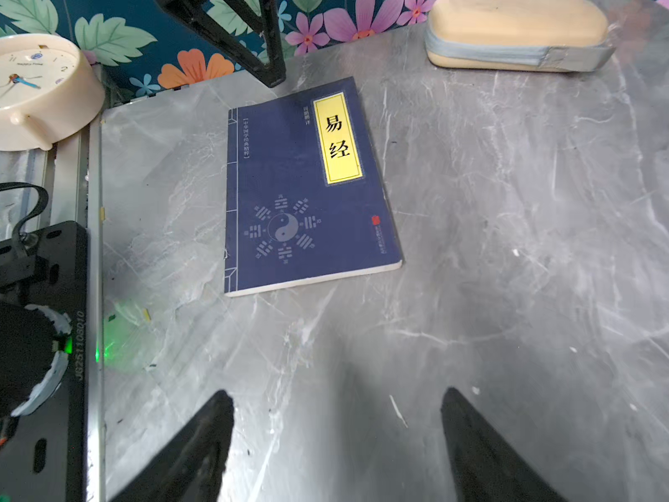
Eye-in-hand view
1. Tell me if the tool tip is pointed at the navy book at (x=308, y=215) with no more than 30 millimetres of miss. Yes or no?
yes
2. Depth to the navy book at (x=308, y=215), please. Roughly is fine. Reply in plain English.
About 229 millimetres from the camera.
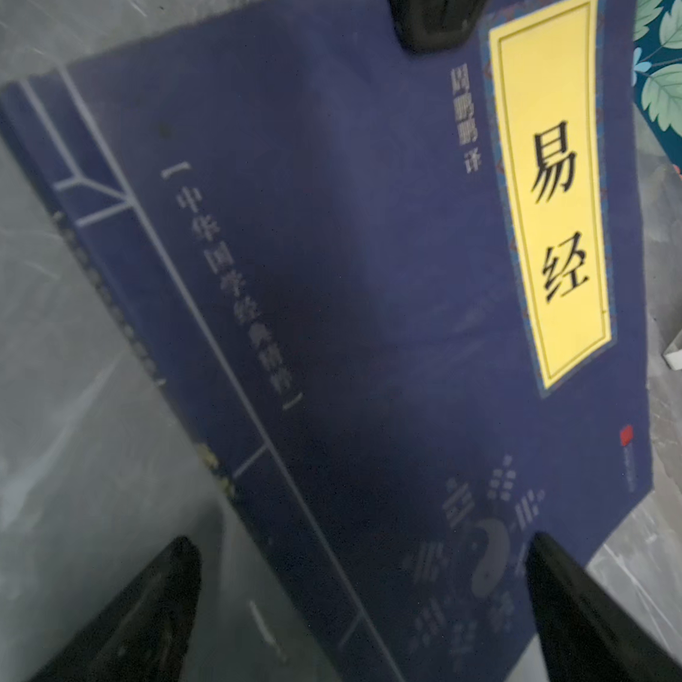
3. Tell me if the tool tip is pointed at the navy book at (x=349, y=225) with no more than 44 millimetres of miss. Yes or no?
no
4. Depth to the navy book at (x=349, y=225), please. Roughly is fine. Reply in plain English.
About 89 millimetres from the camera.
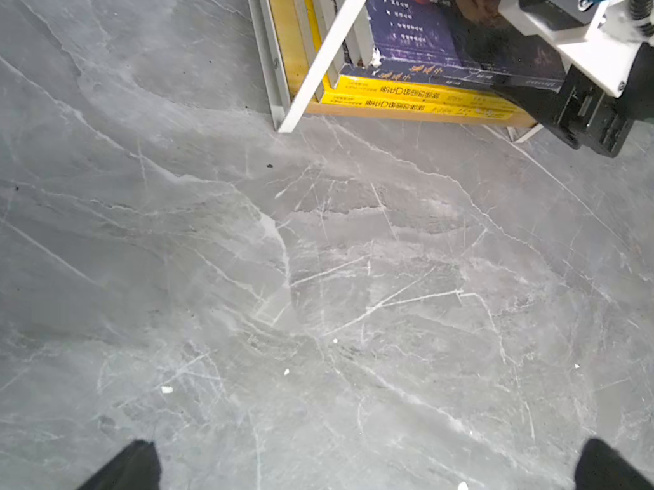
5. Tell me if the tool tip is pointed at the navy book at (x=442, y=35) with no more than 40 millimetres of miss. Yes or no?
no
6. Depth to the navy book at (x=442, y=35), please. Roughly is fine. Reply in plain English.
About 302 millimetres from the camera.
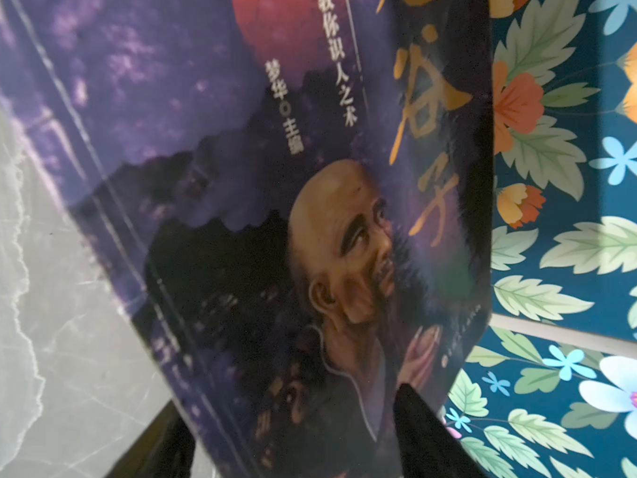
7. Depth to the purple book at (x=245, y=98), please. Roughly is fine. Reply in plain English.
About 70 millimetres from the camera.
